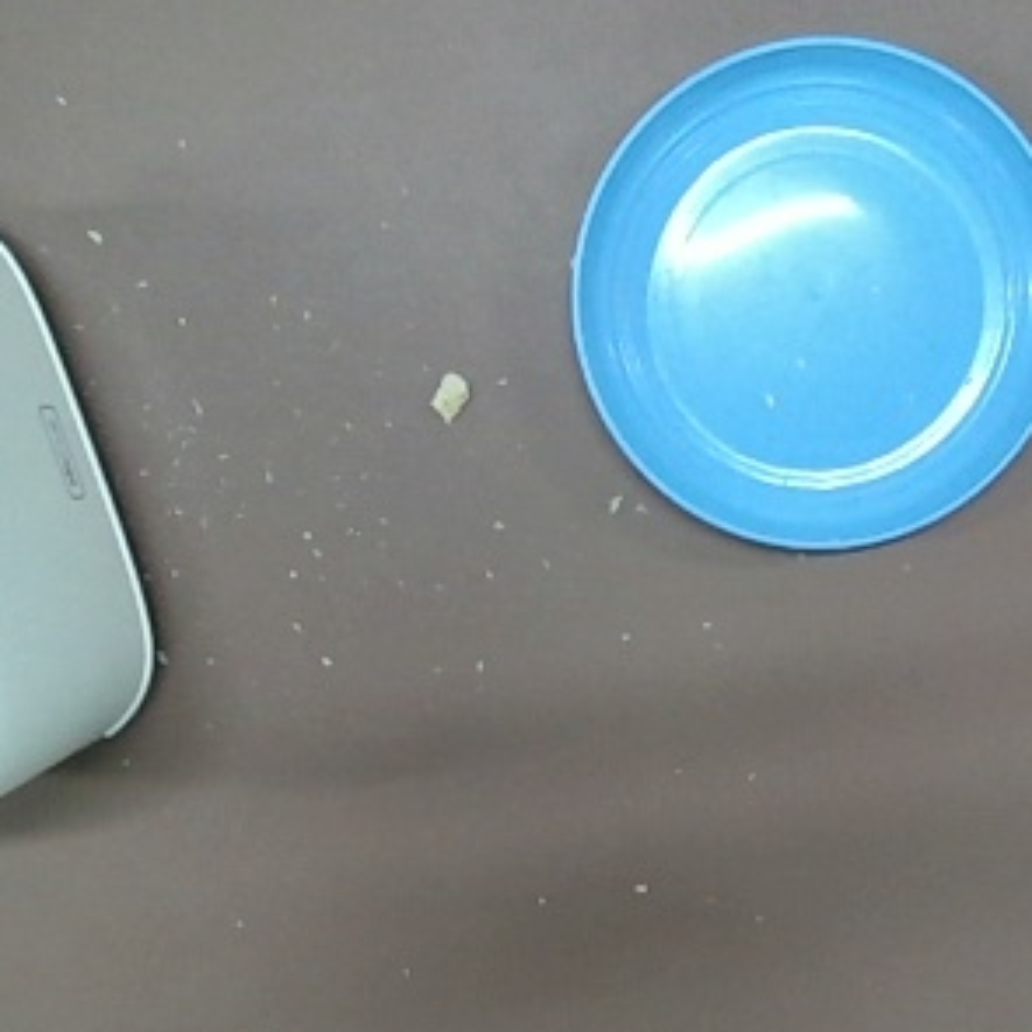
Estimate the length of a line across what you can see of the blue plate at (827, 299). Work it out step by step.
True span ≈ 19.8 cm
Edge pixels: (823, 40), (823, 547)
Span in pixels = 547 - 40 = 507 px
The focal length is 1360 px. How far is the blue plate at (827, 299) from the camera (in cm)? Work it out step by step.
Depth = focal length * true span / span in pixels = 1360 * 19.8 / 507 = 53.1 cm
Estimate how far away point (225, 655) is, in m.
0.573
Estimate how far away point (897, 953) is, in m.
0.593
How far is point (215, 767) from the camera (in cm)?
58.0
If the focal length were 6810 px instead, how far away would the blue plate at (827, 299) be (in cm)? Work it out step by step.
Depth = focal length * true span / span in pixels = 6810 * 19.8 / 507 = 266.0 cm
